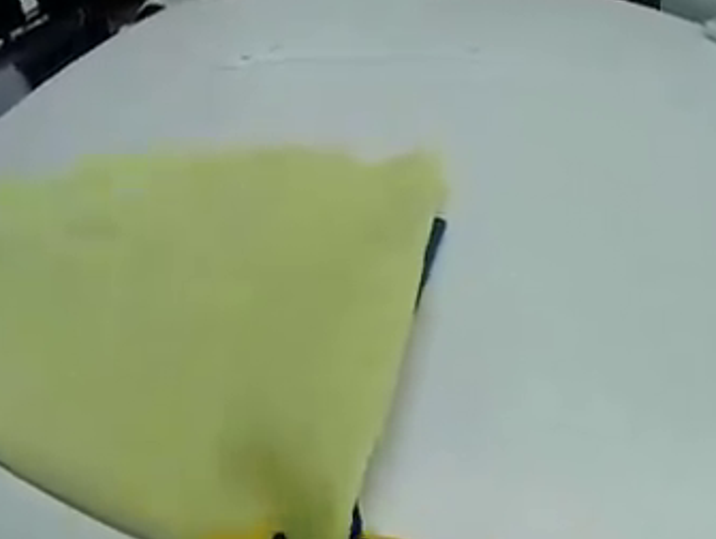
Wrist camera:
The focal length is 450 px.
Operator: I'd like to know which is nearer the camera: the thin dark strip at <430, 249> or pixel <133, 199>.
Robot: thin dark strip at <430, 249>
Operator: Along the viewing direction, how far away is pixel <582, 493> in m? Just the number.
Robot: 0.119
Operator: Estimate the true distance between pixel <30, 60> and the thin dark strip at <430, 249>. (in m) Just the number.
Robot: 2.210
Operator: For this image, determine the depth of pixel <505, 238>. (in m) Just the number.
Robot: 0.203
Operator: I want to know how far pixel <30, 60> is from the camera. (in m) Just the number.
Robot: 1.499
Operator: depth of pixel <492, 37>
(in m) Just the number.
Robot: 0.429
